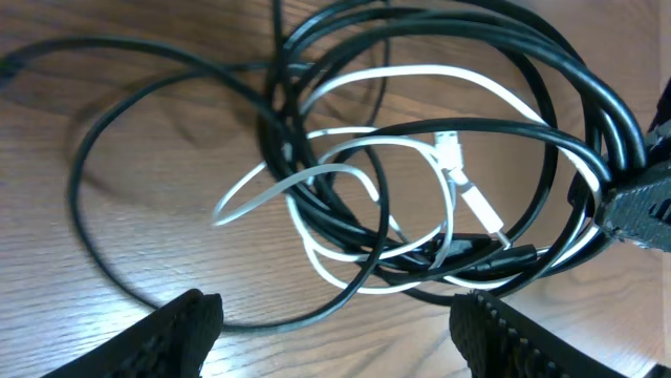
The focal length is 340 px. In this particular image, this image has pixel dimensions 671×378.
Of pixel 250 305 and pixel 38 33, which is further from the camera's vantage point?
pixel 250 305

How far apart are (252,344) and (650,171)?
227 millimetres

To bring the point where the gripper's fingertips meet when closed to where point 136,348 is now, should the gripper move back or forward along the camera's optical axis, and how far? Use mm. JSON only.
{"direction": "back", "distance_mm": 33}

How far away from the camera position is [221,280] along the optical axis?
0.708ft

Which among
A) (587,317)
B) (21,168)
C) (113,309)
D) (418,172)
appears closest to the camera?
(21,168)

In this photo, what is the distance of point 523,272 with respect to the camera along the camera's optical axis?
0.15m

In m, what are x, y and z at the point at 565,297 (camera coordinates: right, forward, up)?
(0.314, 0.465, -0.149)

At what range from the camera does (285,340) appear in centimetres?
24.0

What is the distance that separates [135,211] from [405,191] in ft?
0.67

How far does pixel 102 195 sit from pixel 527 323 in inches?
7.91

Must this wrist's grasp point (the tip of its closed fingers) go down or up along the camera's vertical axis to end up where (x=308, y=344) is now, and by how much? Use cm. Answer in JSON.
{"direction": "down", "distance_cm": 8.1}

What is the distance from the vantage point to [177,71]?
0.20 meters

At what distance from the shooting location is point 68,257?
17.3 centimetres

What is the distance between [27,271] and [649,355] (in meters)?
0.94

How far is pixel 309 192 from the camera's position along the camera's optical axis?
0.502 ft

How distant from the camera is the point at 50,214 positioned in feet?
0.56

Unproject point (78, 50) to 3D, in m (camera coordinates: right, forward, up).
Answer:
(-0.134, 0.174, 0.071)

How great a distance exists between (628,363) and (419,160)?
61.7 cm

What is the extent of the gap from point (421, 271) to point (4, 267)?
0.648 feet

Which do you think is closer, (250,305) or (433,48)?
(250,305)

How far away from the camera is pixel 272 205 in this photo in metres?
0.23

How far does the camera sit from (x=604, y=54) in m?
0.53

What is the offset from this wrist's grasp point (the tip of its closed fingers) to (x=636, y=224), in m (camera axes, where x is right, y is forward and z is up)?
(0.105, 0.022, 0.022)

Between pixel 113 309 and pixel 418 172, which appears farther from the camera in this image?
pixel 418 172

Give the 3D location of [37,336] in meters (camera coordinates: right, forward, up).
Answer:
(-0.150, 0.168, -0.073)

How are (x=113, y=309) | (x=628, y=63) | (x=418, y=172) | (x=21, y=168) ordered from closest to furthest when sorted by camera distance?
(x=21, y=168)
(x=113, y=309)
(x=418, y=172)
(x=628, y=63)

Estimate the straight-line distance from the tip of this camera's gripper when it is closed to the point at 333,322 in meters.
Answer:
0.18
